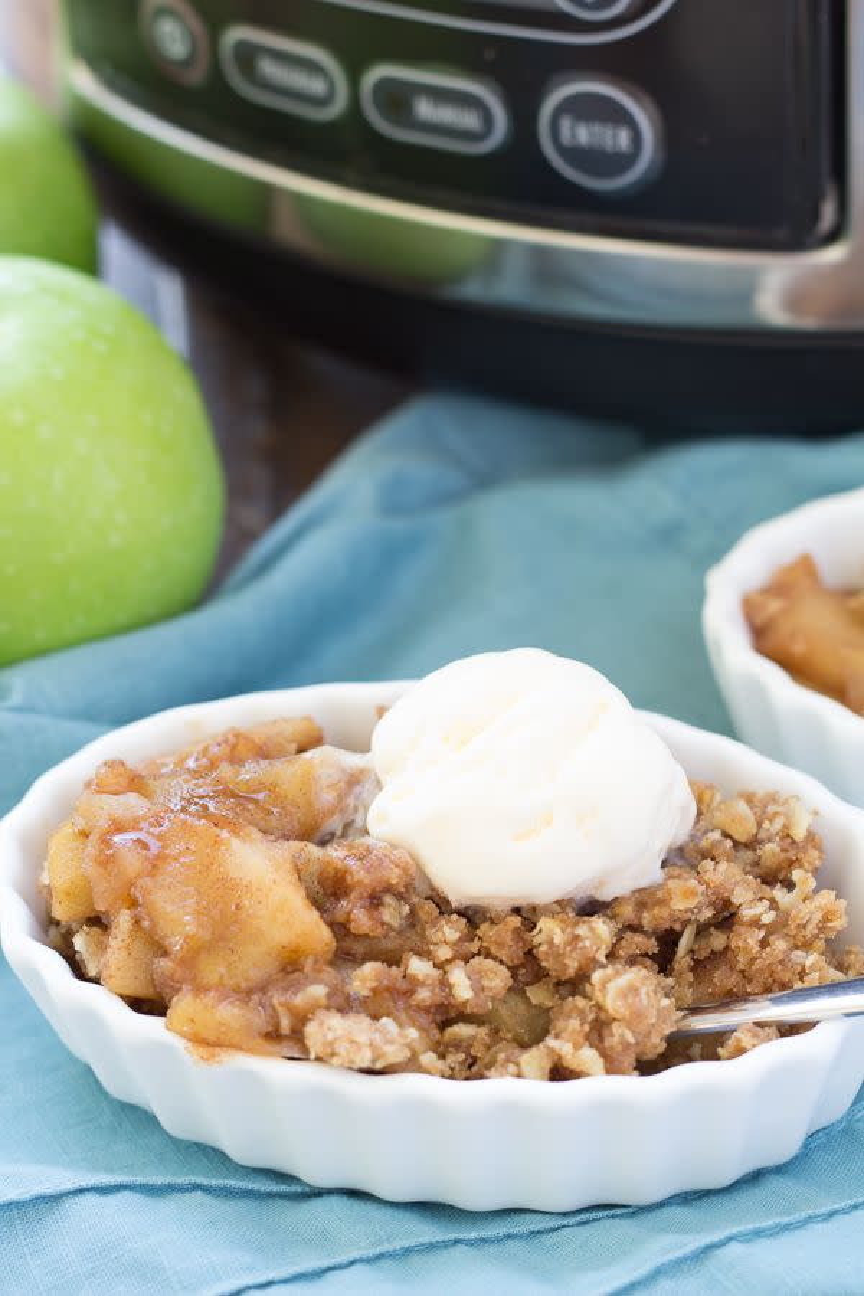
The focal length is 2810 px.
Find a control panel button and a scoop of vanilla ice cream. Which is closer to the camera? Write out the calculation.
Control panel button: pixel (434, 108), depth: about 55.2 cm
Scoop of vanilla ice cream: pixel (526, 784), depth: about 43.4 cm
Depths: 43.4 < 55.2
Answer: scoop of vanilla ice cream
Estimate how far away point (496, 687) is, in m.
0.447
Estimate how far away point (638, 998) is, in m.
0.419
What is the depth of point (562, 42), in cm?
52.8
